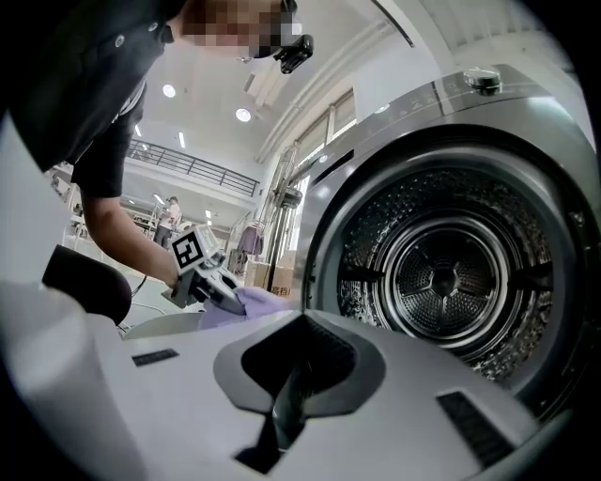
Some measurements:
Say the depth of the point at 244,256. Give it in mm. 3533 millimetres
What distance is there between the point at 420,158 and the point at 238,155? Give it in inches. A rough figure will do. 230 inches
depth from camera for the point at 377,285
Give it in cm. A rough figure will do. 58 centimetres
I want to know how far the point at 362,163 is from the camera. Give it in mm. 238 millimetres
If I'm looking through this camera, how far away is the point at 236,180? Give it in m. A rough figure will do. 4.54 metres
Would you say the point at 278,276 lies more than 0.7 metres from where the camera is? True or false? true
